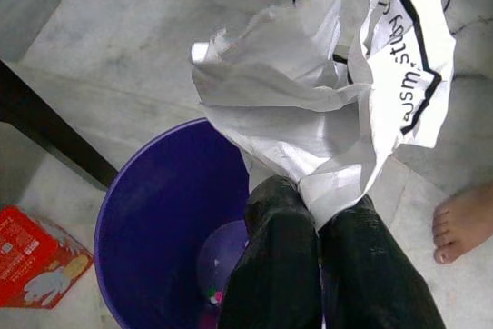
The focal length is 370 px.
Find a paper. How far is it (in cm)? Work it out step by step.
Position in the image: (310, 126)
Edges: (238, 147), (445, 23)
Span in the image = √((445 − 238)² + (147 − 23)²) = 241 px
True span ≈ 6.9 cm
Distance = focal length × true span / span in the image = 370 × 6.9 / 241 = 10.6 cm
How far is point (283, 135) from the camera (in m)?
0.102
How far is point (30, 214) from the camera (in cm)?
58.1
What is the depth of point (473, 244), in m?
0.652
